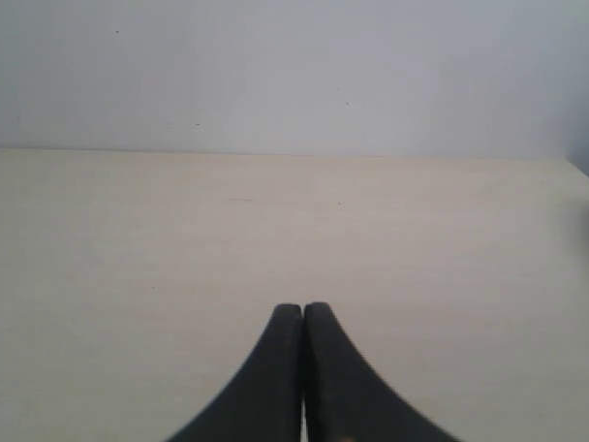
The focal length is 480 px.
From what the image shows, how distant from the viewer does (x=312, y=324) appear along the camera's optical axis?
104 millimetres

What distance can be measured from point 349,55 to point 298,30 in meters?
0.073

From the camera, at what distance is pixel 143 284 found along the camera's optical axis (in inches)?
17.36

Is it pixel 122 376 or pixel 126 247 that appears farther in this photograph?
pixel 126 247

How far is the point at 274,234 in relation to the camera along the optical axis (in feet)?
1.710

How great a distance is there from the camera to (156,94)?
0.653 m

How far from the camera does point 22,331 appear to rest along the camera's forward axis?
0.388 meters

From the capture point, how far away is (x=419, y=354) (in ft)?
1.246

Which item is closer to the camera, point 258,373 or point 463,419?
point 258,373

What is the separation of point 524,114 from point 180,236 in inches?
19.64

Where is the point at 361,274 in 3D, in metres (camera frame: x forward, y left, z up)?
(0.464, -0.065, -0.052)

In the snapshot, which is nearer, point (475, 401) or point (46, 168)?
point (475, 401)

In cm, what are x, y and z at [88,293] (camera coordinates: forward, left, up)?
(43.0, 18.3, -6.4)

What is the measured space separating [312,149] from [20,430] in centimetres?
49.6

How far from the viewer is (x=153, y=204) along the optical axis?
22.40 inches

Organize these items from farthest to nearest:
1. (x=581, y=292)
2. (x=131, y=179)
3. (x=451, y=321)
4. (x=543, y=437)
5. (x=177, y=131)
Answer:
(x=177, y=131) → (x=131, y=179) → (x=581, y=292) → (x=451, y=321) → (x=543, y=437)

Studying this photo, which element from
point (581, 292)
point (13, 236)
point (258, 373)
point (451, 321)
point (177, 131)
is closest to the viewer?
point (258, 373)

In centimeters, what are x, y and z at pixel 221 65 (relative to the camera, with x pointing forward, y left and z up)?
(63.0, 9.7, 20.7)

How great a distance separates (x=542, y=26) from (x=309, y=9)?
297 millimetres

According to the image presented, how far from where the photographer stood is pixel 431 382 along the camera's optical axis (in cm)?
35.7

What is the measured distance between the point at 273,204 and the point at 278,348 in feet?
1.599

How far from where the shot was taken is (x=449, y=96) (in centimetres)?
65.4

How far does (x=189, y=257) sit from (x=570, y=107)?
55.6 centimetres
